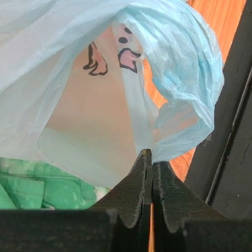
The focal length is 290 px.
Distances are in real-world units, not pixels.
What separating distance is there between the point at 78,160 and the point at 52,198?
9.0cm

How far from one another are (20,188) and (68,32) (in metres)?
0.191

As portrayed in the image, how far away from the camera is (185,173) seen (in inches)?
12.88

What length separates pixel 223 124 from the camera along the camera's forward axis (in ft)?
1.084

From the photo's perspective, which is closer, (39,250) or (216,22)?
(39,250)

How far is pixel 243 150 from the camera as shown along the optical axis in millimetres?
326

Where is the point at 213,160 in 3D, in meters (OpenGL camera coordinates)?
(0.103, -0.041, -0.332)

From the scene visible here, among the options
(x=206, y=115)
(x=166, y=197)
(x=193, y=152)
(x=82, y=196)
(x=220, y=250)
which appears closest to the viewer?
(x=220, y=250)

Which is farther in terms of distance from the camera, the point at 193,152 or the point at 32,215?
the point at 193,152

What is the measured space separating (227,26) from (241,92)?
3.06 inches

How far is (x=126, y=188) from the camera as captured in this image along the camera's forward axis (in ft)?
0.318

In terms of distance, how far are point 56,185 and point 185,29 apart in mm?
215

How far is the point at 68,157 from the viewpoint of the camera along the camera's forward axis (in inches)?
9.30

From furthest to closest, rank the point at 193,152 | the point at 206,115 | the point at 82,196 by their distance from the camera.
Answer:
the point at 193,152
the point at 82,196
the point at 206,115

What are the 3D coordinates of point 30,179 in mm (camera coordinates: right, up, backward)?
(-93, -53, -297)

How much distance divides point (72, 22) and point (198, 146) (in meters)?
0.221

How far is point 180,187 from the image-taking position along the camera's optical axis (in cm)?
9.7

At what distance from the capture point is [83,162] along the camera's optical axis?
232 millimetres

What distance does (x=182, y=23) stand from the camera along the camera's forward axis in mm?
146

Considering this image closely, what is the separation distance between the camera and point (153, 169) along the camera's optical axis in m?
0.117

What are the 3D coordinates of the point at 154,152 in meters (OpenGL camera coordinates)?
(0.014, -0.013, -0.144)

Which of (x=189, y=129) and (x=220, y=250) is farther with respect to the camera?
(x=189, y=129)

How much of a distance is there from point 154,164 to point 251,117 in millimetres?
243
